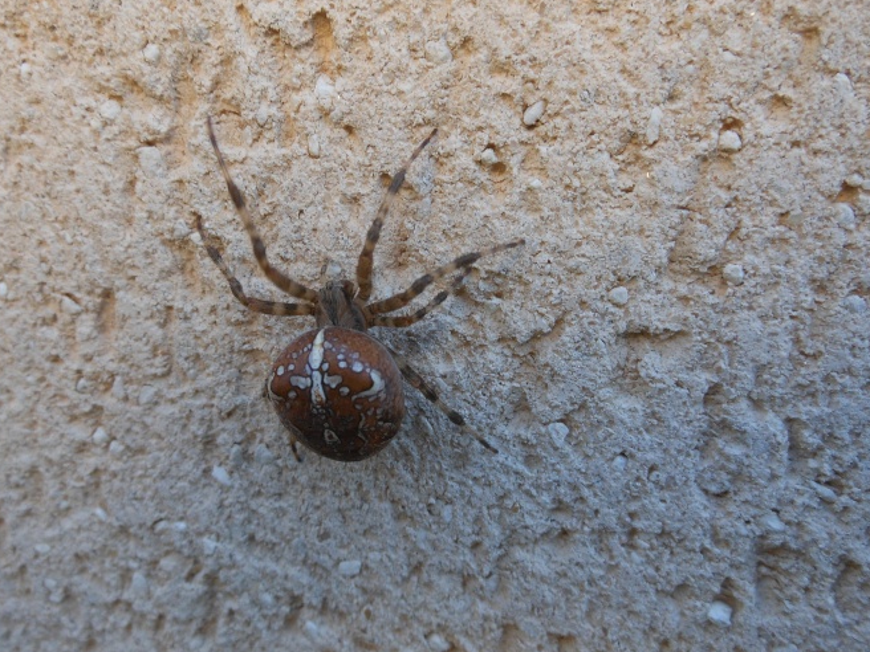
### Checking: how far is pixel x=126, y=449 from my camera right now?
[A] 4.3 centimeters
[B] 6.8 centimeters
B

### Give me the depth of the spider at x=340, y=346.
[A] 5.6 centimeters
[B] 3.7 centimeters
[C] 8.5 centimeters
[D] 2.5 centimeters
A

### How far from the camera would you say pixel x=1, y=166 is?
[A] 10.2 centimeters
[B] 6.4 centimeters
B

### Now find how far the spider at x=340, y=346 is from pixel x=126, y=449.
[A] 2.7 centimeters
[B] 8.0 centimeters
[C] 4.6 centimeters
A

### Camera-to-pixel x=637, y=190 range?
[A] 5.7 centimeters
[B] 8.5 centimeters
A

### What depth would a depth sensor at the camera report for pixel x=468, y=305?
[A] 11.7 centimeters
[B] 6.2 centimeters
B

### What's the straight distance from pixel x=637, y=190 over to pixel x=468, y=305?
[A] 1.7 centimeters
[B] 5.1 centimeters
[C] 2.9 centimeters
A

